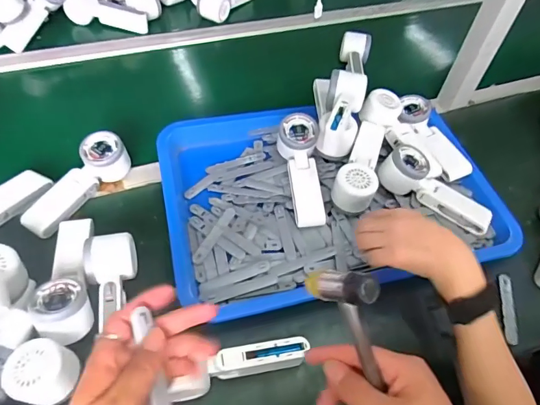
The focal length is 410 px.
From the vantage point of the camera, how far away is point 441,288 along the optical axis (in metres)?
0.44

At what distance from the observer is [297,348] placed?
1.503ft

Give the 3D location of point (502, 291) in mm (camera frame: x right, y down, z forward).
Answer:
(314, 120, 554)

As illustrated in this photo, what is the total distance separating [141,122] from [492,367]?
95.8 centimetres

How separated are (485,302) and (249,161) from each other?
1.240ft

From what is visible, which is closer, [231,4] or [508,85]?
[508,85]

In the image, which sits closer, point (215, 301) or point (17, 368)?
point (17, 368)

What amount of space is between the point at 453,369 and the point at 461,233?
0.22m

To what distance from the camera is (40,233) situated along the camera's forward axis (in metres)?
0.54

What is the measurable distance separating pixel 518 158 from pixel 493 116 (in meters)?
0.10

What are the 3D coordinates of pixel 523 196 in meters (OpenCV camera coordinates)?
(0.410, -0.010, 0.664)

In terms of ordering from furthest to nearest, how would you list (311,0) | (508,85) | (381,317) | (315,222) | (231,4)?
(311,0) > (231,4) > (508,85) > (315,222) > (381,317)

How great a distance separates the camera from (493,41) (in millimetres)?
676

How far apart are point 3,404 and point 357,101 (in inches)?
22.09

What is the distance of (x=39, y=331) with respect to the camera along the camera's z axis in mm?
452

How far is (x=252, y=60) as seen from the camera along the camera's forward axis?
3.390ft

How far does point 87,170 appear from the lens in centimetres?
59.1

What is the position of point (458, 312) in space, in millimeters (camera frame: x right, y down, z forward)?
(196, 114, 426)

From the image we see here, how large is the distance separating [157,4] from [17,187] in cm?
52.6

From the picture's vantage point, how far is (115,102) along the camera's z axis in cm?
103.9

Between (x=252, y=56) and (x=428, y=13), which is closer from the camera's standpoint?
(x=428, y=13)

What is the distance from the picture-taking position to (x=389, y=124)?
26.13 inches

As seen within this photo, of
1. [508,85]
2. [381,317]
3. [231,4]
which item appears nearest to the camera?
[381,317]
